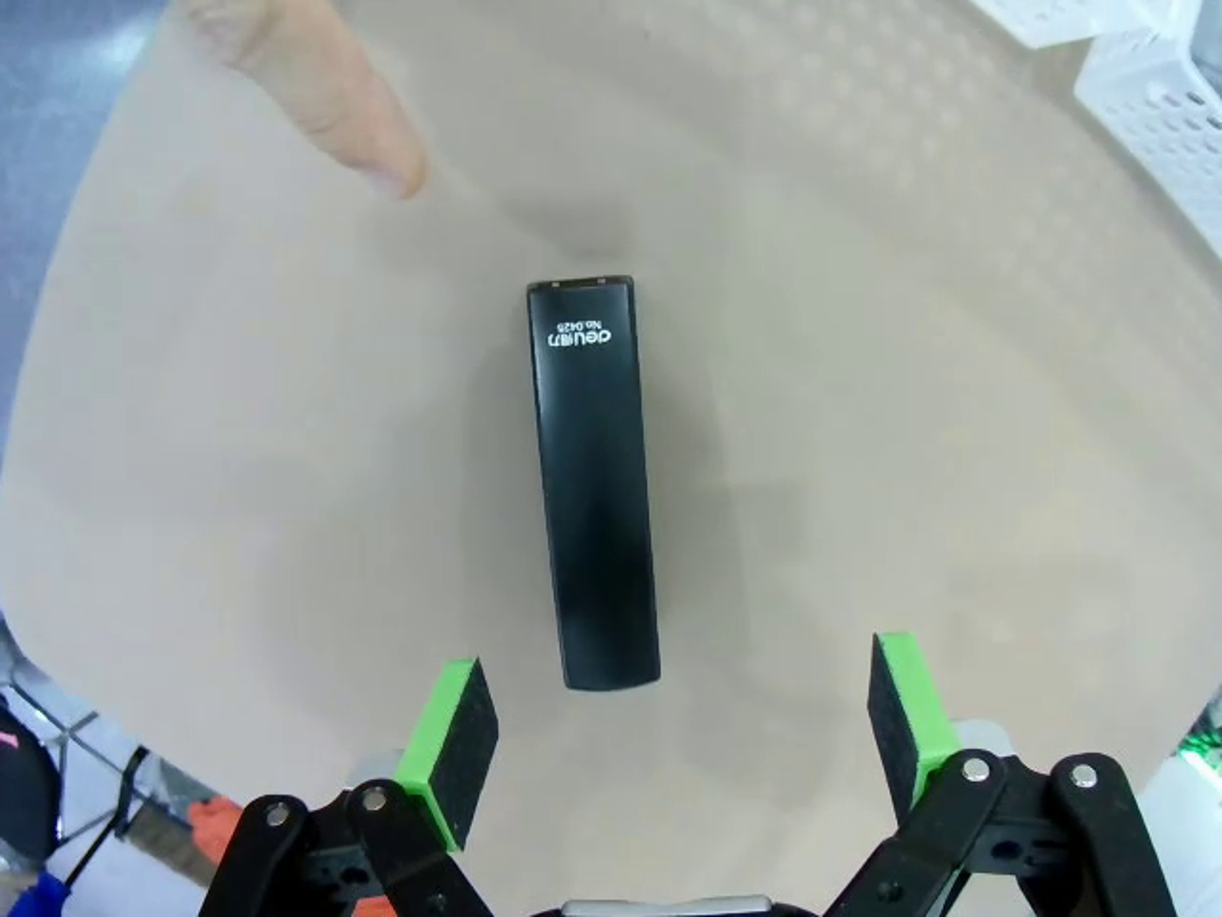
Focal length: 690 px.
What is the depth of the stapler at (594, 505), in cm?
18.8
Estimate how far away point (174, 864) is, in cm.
121.1
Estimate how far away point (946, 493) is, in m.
0.233
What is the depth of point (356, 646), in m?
0.241
